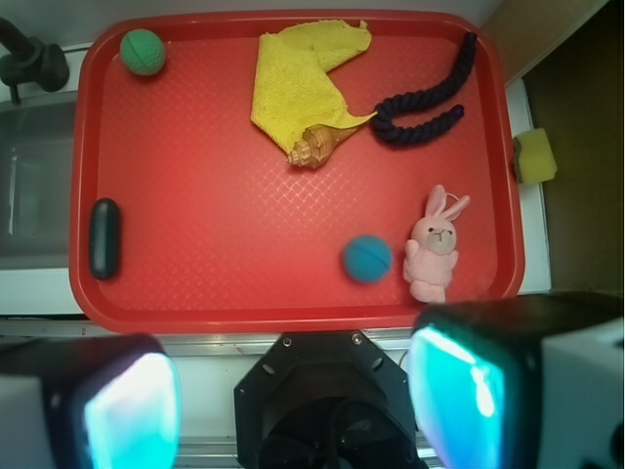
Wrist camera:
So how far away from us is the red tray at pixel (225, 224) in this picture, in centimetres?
Close to 30.6 cm.
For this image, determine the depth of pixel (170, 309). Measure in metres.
I'd say 0.298 m.
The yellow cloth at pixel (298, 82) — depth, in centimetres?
Estimated at 30.7 cm.
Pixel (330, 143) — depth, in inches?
Depth: 11.9 in.
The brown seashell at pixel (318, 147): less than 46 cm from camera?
yep
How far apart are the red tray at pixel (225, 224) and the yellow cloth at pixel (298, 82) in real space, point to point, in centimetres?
They're about 15.4 cm apart.
